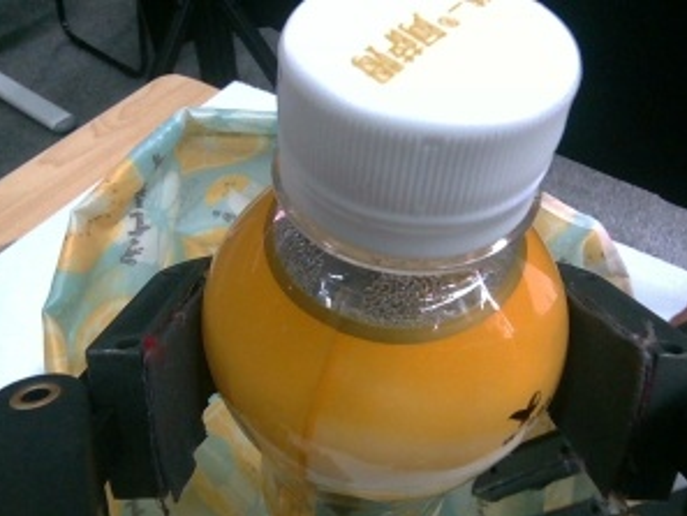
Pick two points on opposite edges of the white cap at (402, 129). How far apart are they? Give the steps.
Actual size ≈ 3.1 cm
Edges: (278, 129), (563, 129)
Size in the image = 563 − 278 = 285 px
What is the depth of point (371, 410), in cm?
7.0
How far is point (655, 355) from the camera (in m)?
0.07
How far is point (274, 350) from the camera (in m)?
0.07
